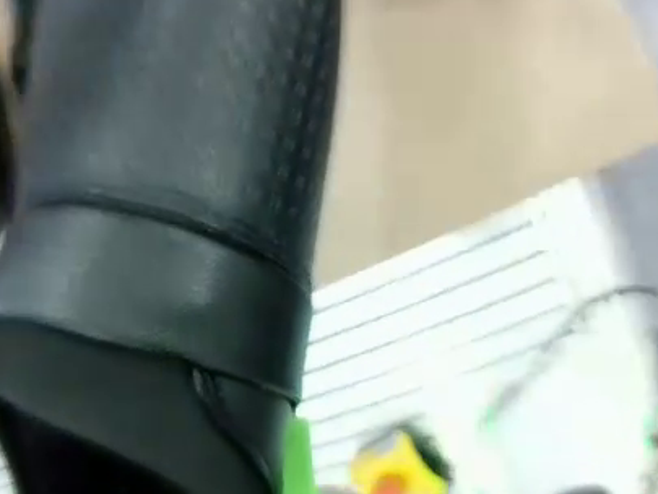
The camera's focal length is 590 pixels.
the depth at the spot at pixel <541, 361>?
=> It's 57.9 cm away.
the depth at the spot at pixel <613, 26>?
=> It's 38.0 cm away.
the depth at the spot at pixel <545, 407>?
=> It's 53.9 cm away.
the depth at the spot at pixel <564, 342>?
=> It's 56.8 cm away.
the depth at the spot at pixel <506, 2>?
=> It's 39.2 cm away.
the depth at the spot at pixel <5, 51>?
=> It's 47.6 cm away.
